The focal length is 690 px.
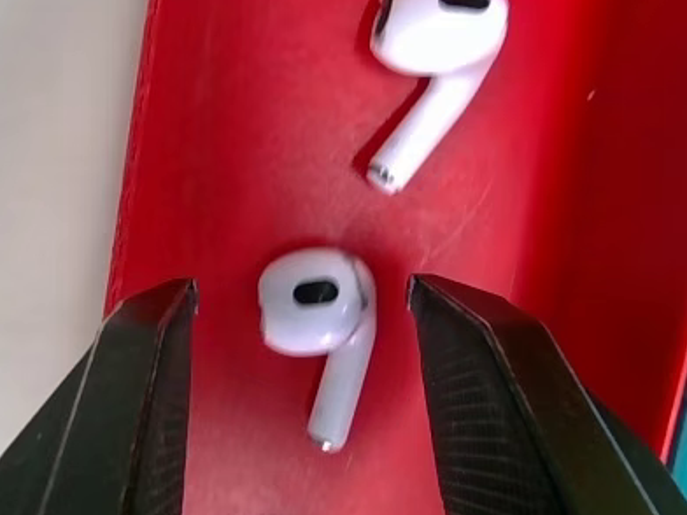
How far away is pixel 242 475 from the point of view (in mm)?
116

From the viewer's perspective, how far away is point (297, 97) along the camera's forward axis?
0.115 m

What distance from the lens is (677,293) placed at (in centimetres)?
10.6

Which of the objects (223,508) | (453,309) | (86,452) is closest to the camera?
(86,452)

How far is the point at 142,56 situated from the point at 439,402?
0.242 feet

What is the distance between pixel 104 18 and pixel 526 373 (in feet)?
0.287

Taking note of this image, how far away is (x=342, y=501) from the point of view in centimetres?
12.1

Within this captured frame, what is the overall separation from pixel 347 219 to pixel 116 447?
6.8 cm

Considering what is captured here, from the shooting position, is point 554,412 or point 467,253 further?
point 467,253

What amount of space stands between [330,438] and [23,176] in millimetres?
68

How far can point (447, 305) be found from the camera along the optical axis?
92mm

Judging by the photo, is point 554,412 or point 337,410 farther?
point 337,410

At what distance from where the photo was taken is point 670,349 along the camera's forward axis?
0.107 m

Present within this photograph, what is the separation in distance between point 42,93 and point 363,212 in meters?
0.059

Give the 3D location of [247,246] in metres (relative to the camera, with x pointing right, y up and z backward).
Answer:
(-0.017, 0.002, -0.119)

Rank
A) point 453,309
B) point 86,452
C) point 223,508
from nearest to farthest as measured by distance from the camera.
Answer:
point 86,452 → point 453,309 → point 223,508

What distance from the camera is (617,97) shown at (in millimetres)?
124

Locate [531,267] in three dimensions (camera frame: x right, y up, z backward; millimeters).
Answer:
(33, -2, -129)

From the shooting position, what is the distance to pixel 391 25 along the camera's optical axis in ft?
0.385

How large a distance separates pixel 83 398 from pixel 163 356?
0.035ft

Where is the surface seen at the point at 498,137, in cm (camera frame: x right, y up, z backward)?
(2.7, 2.1, -12.5)

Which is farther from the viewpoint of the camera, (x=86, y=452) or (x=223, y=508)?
(x=223, y=508)

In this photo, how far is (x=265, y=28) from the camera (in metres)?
0.112
